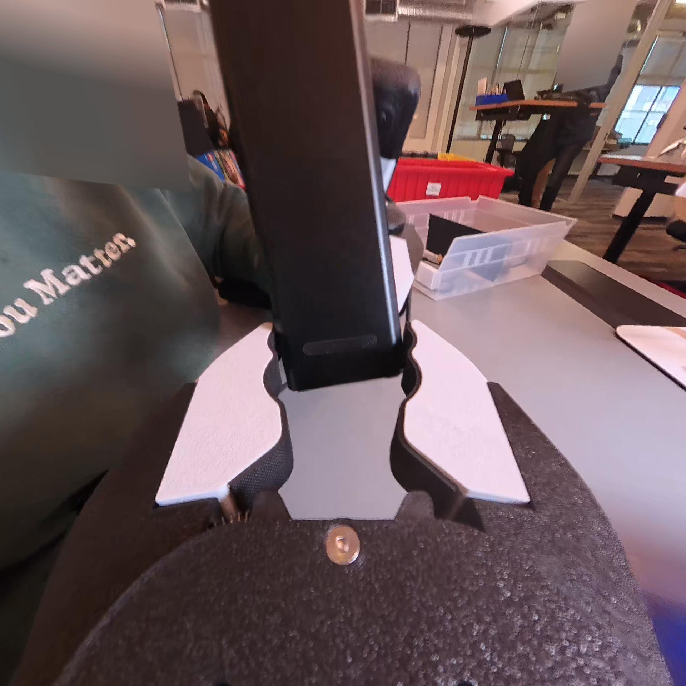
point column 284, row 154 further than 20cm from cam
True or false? false
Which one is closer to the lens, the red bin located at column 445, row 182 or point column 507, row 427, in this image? point column 507, row 427
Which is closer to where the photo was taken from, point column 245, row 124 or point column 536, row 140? point column 245, row 124
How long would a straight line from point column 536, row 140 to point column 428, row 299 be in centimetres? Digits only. 381.4
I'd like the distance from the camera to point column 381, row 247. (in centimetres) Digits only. 10.5
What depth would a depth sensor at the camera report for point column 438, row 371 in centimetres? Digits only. 9.6
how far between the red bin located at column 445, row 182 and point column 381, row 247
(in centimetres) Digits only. 90.8
